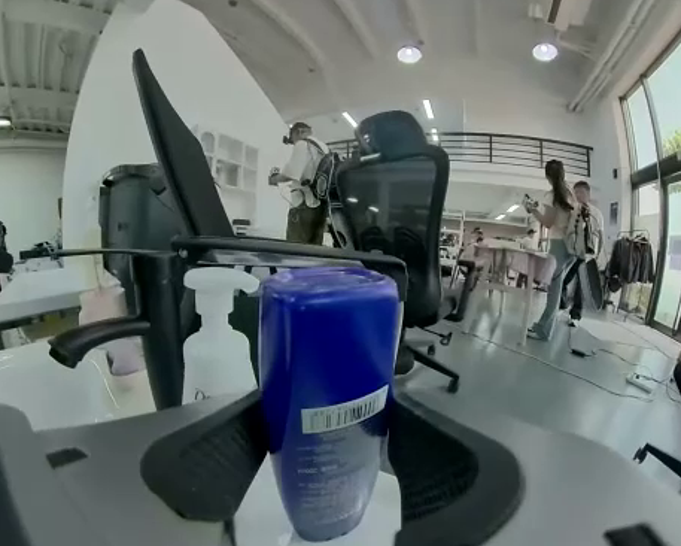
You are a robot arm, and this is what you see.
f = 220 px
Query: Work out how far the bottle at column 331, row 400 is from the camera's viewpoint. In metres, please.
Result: 0.058m.
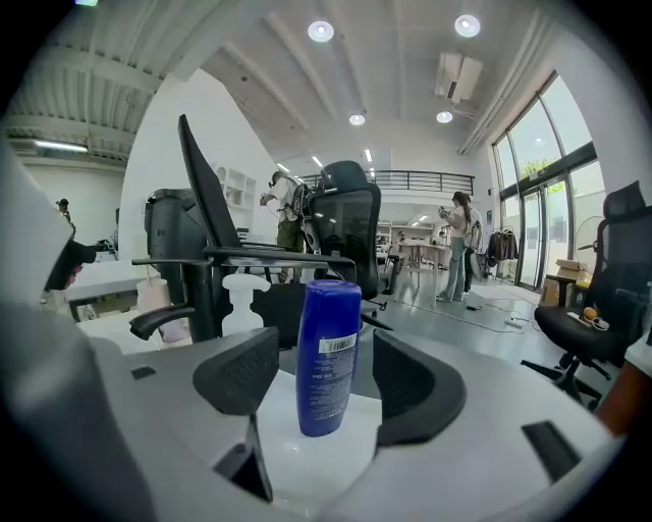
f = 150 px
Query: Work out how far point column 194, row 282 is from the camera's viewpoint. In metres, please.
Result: 0.164m.
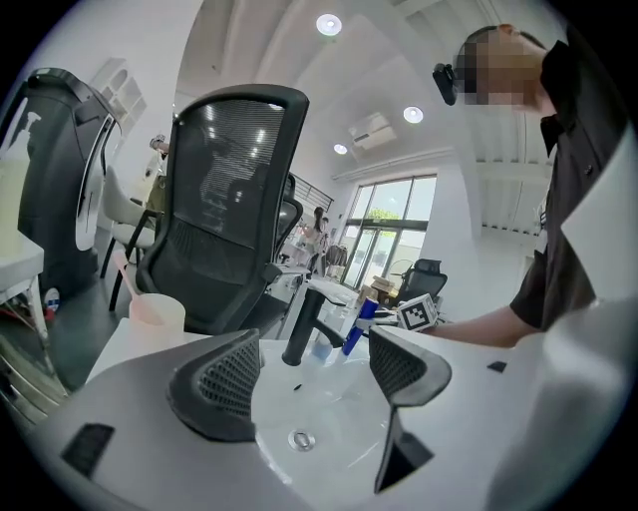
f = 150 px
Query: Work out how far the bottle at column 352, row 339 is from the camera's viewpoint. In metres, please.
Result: 0.380m.
